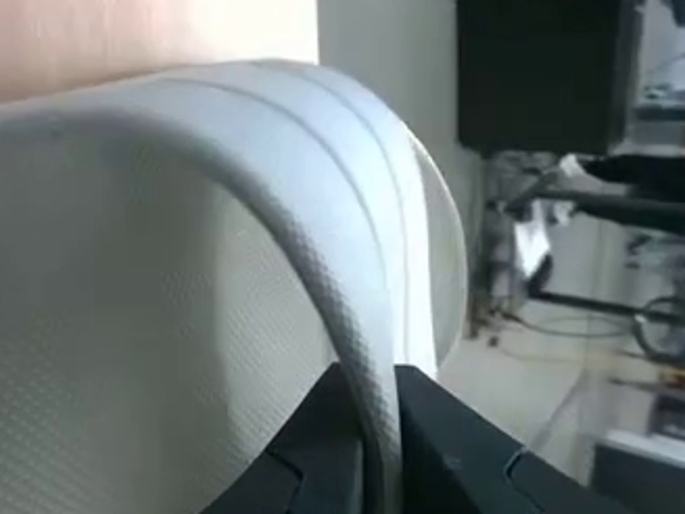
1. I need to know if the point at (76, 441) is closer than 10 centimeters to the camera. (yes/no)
No
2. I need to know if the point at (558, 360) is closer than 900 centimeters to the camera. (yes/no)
Yes
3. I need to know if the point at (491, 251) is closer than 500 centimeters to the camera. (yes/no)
Yes
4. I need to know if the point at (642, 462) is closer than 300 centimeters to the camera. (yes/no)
No
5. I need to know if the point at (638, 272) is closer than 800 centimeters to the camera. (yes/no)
Yes
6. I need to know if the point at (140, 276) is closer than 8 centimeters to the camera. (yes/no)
No
